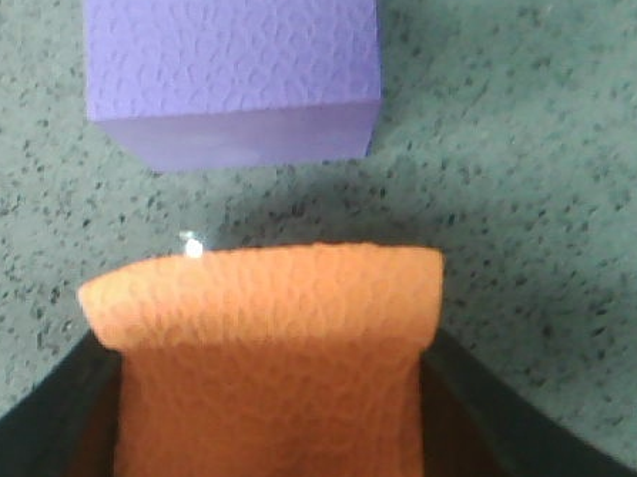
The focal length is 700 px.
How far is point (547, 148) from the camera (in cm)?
19.1
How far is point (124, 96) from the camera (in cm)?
14.3
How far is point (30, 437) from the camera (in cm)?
8.1
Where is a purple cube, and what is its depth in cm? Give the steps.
Location: (231, 43)
Endpoints: (86, 39), (377, 30)
Size in the image = √((377 − 86)² + (39 − 30)²) = 291 px
Real size ≈ 6.0 cm
Distance = focal length × real size ÷ size in the image = 700 × 6.0 ÷ 291 = 14.4 cm
